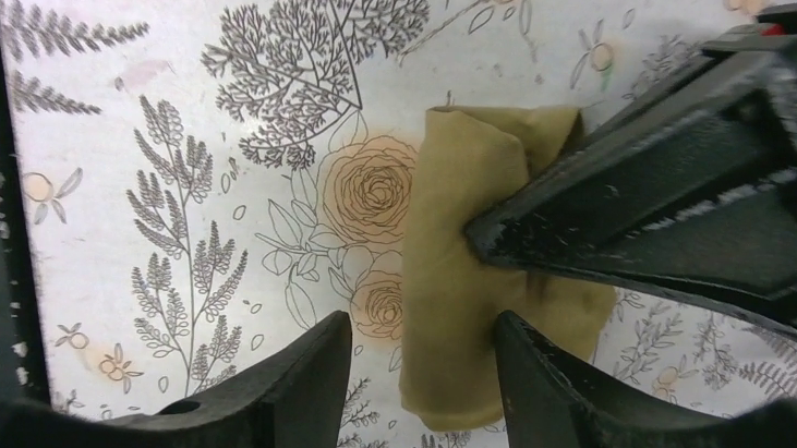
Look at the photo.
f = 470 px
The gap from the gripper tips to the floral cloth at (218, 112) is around 8.9 cm.
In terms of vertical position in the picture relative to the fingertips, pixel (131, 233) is further up.
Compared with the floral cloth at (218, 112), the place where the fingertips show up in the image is lower.
